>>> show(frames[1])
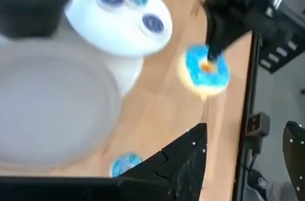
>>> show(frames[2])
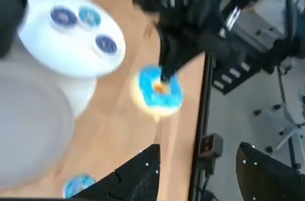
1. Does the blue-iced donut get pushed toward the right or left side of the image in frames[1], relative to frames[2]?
right
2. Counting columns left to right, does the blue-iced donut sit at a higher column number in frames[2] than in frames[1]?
no
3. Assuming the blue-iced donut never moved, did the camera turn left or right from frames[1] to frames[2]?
right
